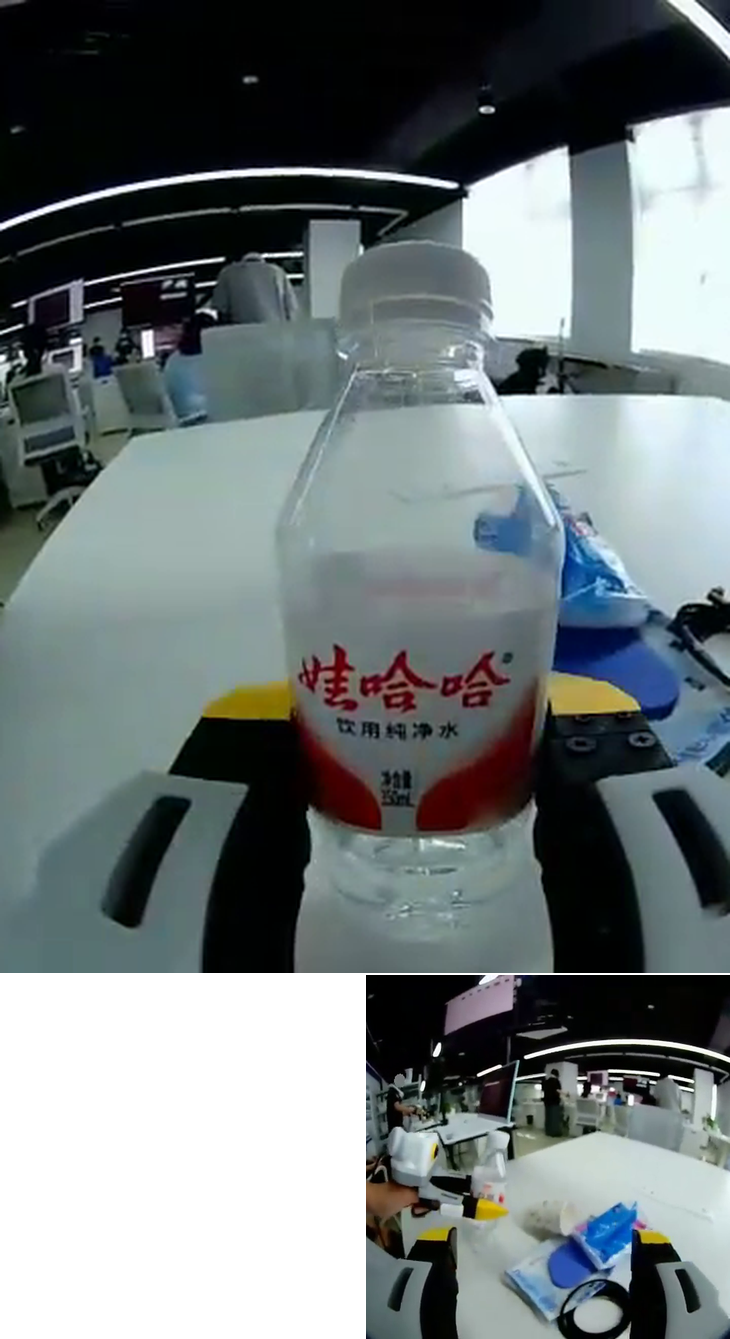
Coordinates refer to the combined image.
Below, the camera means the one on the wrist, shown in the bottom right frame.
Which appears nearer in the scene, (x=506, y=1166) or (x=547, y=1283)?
(x=547, y=1283)

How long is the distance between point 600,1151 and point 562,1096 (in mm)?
3121

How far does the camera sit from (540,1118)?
467.7cm

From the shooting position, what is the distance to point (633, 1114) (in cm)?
111.6

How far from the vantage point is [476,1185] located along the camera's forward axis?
0.697ft

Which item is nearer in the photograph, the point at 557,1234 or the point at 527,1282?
the point at 527,1282

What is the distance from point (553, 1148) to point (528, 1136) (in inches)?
133.61

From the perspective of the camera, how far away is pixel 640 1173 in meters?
0.52

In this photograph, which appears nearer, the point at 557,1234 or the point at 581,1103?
the point at 557,1234

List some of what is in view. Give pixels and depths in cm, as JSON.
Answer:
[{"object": "blue packets", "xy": [594, 1237], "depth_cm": 22.5}]

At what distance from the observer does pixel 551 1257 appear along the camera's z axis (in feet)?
0.75

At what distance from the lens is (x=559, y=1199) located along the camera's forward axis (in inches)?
15.78

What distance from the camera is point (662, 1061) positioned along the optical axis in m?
3.66

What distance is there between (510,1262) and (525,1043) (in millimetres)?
5540

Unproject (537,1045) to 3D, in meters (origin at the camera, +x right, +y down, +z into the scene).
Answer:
(-0.301, -3.694, 4.415)

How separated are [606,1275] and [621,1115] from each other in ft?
8.25

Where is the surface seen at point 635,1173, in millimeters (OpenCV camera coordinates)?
(322, 58, 527)

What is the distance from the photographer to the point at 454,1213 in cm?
17.6
